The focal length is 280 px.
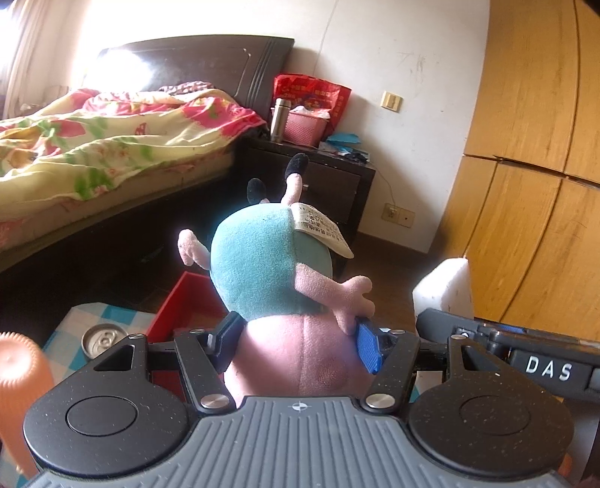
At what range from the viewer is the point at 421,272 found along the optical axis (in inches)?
53.64

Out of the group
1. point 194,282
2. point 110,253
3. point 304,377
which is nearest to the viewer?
point 304,377

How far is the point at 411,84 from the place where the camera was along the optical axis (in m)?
1.090

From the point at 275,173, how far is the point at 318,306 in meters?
0.945

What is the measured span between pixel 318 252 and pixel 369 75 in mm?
1340

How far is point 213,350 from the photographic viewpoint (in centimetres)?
9.2

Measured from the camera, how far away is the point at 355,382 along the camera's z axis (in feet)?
0.356

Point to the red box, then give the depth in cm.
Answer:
(176, 308), 34.5 cm

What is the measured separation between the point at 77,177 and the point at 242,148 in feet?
2.337

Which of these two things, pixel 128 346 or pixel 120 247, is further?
pixel 120 247

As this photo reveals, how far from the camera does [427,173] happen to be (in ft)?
4.028

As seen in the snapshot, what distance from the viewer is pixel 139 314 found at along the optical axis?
1.199 feet

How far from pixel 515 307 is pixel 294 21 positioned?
1524mm

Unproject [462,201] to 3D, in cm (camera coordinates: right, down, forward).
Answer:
(69.9, -22.2, 105.0)

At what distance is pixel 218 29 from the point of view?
1.139 m

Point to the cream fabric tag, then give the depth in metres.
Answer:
(323, 229), 0.138 metres

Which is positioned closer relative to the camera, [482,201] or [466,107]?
[482,201]

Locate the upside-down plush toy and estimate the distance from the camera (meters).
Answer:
(263, 263), 0.120 meters

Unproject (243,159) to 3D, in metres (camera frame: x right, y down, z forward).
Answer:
(-0.218, -0.358, 1.015)

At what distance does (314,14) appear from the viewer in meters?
1.033
